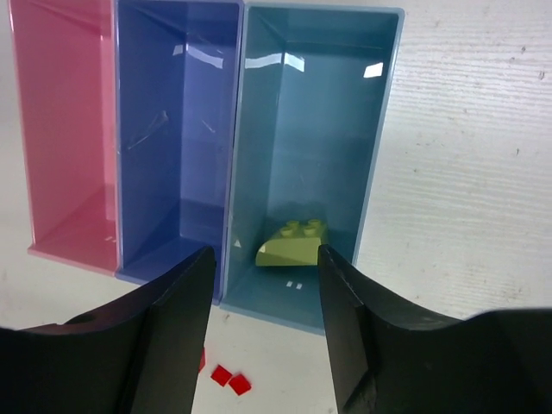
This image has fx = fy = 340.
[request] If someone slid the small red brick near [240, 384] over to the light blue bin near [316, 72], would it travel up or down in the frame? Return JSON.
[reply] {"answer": "up"}
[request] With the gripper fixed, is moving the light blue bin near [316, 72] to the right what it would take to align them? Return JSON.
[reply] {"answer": false}
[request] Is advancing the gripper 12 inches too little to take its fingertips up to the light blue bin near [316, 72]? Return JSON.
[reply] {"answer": false}
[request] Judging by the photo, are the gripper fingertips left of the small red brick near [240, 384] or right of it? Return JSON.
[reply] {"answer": "right"}
